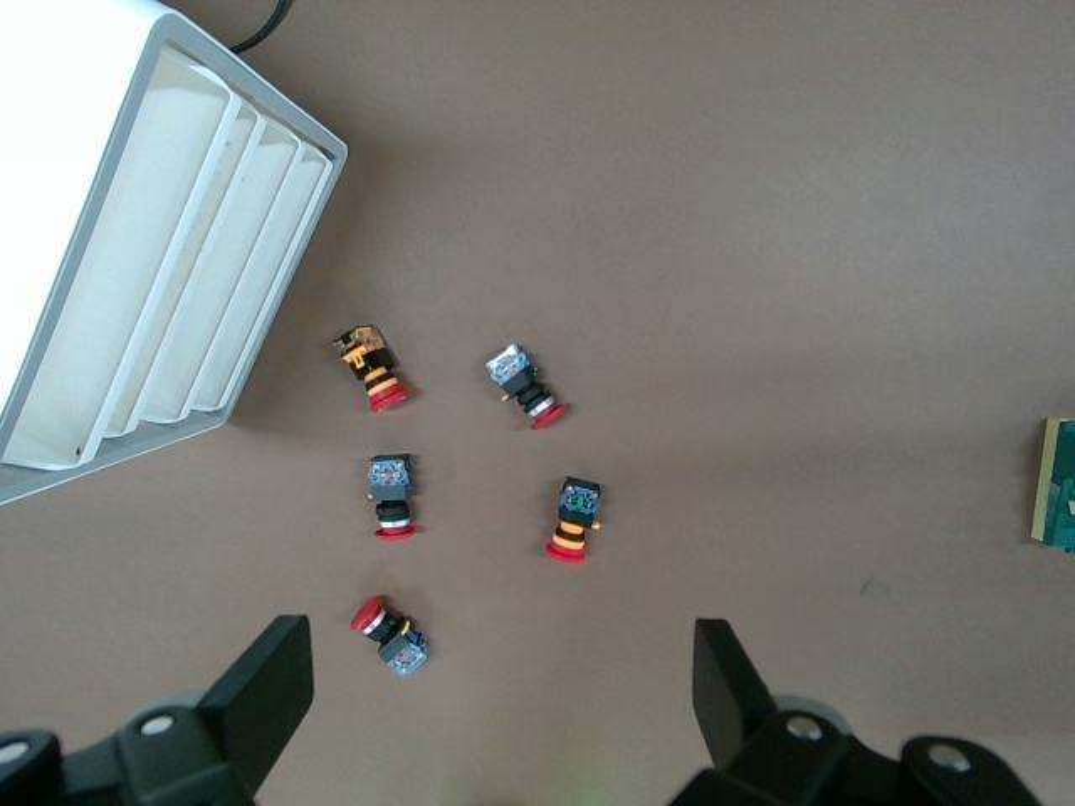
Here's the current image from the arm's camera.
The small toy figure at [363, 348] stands 2.2 centimetres high.
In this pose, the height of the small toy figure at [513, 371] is 2.1 centimetres.
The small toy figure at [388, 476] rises 2.1 centimetres from the work surface.
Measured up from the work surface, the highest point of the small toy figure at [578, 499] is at 3.0 centimetres.
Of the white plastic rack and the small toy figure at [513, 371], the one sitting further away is the small toy figure.
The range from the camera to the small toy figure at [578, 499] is 60.7 centimetres.
